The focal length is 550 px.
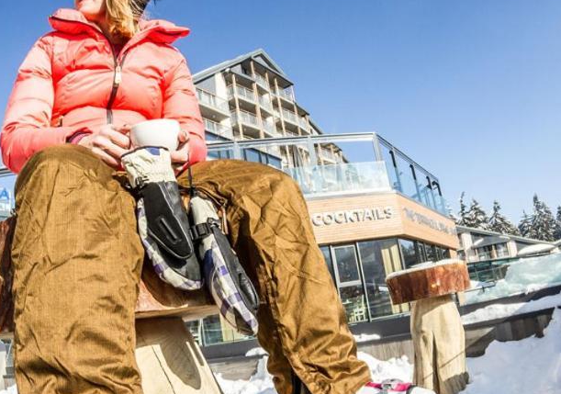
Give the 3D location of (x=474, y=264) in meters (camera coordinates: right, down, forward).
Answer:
(5.44, 1.95, 15.94)

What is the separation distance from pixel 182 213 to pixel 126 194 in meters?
0.19

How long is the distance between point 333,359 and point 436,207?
976 inches

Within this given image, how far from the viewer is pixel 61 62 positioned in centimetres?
214

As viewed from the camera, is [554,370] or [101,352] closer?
[101,352]

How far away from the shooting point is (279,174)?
1861 mm

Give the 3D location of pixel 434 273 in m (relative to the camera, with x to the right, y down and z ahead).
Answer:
(1.51, 0.77, 5.52)

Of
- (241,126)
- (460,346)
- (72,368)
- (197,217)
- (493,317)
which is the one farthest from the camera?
(241,126)

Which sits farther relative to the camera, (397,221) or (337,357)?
(397,221)

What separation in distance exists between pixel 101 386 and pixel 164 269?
42cm

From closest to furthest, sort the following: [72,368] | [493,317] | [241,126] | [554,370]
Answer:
[72,368], [554,370], [493,317], [241,126]

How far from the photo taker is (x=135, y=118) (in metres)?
2.09

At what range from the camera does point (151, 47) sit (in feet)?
7.48

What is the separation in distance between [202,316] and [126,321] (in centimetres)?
85

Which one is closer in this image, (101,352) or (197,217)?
(101,352)

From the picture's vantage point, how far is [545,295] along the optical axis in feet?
34.1

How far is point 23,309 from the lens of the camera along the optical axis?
1284 mm

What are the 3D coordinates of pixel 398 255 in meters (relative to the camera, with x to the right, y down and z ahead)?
(4.16, 2.15, 19.87)

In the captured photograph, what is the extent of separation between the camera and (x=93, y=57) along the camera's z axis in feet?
7.07

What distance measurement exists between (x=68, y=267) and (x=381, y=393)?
137cm

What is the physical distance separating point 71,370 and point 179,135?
0.94 metres

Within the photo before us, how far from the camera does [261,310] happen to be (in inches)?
71.2

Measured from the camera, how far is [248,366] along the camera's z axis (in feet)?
28.7
